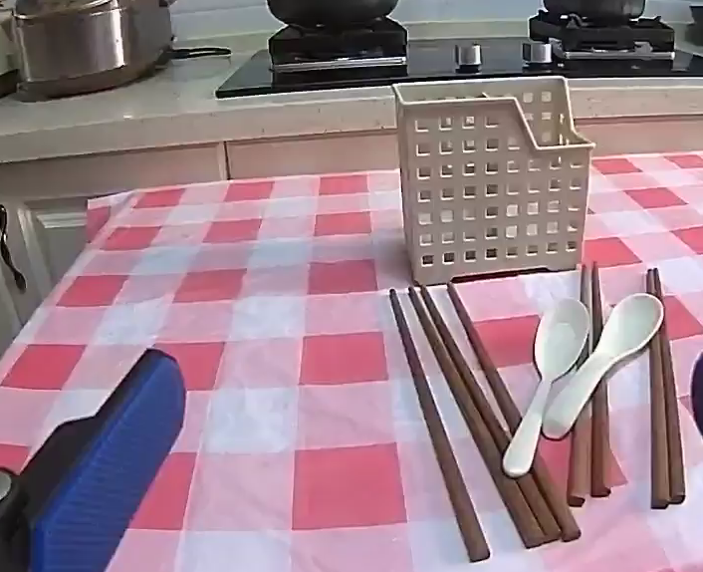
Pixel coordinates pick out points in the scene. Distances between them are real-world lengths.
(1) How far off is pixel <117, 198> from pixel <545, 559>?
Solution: Approx. 67.9 cm.
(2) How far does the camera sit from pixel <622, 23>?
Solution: Approx. 88.7 cm.
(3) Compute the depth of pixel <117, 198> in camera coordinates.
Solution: Approx. 75.8 cm.
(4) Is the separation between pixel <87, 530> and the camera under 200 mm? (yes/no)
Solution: Yes.
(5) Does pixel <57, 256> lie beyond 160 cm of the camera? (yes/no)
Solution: No.
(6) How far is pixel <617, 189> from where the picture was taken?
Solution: Approx. 64.5 cm.
